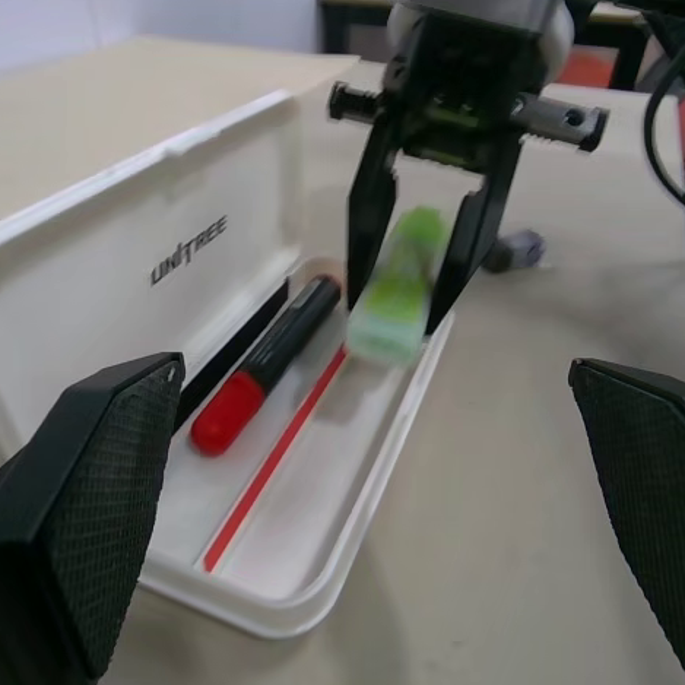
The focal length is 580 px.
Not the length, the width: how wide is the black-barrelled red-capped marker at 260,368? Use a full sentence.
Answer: Side to side, the width of the black-barrelled red-capped marker at 260,368 is about 17 mm.
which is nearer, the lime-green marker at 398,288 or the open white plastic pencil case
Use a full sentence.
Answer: Between the lime-green marker at 398,288 and the open white plastic pencil case, the lens is nearest to the open white plastic pencil case.
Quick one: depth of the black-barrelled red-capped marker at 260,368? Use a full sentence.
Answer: The depth of the black-barrelled red-capped marker at 260,368 is 240 mm.
